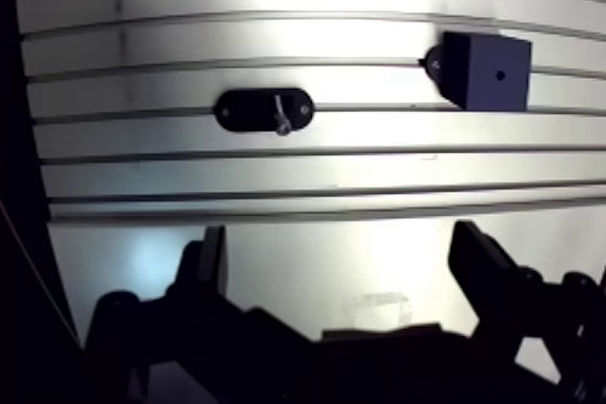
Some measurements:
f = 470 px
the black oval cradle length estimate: 10.8cm.
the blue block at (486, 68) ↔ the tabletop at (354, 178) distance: 19.6cm.
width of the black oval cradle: 4.5cm.
